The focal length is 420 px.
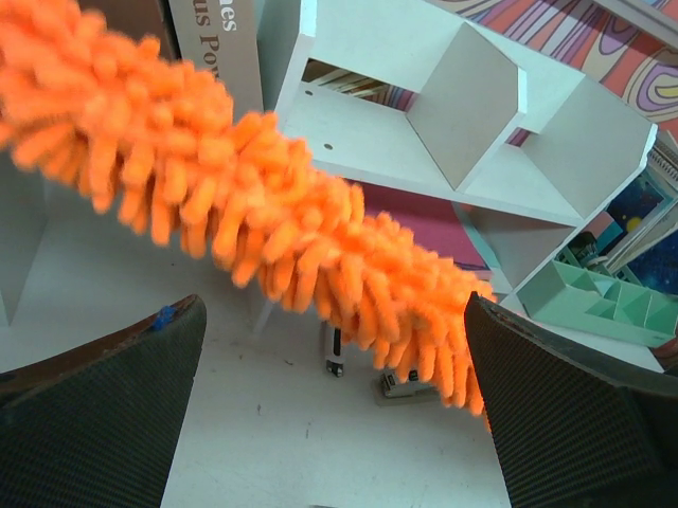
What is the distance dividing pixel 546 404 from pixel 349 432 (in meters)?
0.40

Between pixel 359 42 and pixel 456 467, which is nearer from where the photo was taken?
pixel 359 42

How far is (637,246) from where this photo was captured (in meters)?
0.77

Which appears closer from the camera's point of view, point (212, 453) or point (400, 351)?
point (400, 351)

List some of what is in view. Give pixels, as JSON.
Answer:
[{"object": "small stapler", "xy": [408, 383]}]

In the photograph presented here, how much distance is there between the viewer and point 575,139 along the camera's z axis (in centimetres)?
48.7

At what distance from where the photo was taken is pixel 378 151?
38.3cm

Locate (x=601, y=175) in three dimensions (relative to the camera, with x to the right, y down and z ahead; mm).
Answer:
(288, -86, 453)

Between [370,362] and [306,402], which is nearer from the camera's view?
[306,402]

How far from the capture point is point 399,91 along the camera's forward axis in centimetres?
50.1

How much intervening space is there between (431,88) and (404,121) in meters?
0.04

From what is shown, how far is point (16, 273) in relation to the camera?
1.304 feet

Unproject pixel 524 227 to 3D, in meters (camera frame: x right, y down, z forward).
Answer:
(0.243, -0.035, 0.542)

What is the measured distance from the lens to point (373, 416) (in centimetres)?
47.5

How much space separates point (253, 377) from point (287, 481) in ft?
0.36

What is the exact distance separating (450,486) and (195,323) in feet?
1.39

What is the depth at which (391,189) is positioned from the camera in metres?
0.57

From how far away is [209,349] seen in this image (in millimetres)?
456
